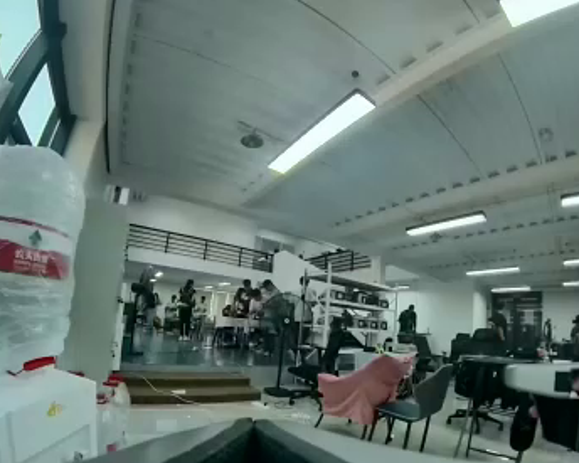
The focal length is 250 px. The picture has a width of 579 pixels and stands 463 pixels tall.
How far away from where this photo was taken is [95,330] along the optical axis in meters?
1.457

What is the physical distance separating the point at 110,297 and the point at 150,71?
189.1cm

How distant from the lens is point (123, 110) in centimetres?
215.8

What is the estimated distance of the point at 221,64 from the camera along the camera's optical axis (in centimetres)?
187.0

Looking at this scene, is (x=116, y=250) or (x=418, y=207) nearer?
(x=116, y=250)

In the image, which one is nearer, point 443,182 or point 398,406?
point 398,406

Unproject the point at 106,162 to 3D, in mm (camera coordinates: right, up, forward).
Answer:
(-2172, 954, 2675)

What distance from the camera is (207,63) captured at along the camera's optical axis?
6.041 ft

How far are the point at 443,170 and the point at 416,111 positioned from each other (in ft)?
3.372

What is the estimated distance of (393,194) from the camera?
3514mm

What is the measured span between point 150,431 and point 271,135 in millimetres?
2848

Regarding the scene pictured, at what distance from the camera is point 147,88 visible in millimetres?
1997

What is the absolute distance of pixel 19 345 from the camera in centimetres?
26.6

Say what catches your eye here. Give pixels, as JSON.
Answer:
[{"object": "dispenser", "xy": [9, 425]}]

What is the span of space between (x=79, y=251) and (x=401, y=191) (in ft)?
12.051

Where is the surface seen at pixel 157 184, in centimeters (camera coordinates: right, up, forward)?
(-175.9, 70.4, 321.8)

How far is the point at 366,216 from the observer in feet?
13.942
